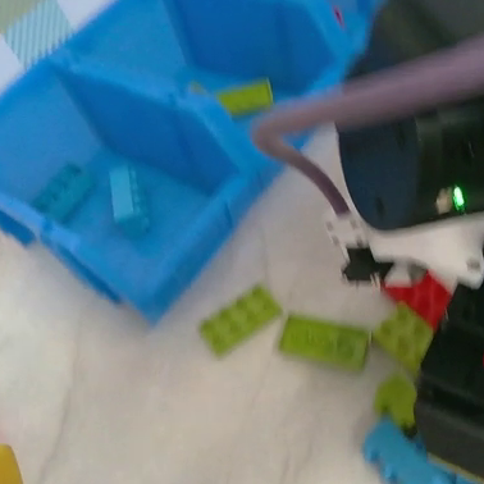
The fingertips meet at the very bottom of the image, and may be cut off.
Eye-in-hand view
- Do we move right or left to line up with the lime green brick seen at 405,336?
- Right
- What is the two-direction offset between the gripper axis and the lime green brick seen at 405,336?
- Right by 9.9 centimeters; down by 11.9 centimeters
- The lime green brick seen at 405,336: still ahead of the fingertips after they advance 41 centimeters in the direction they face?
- No
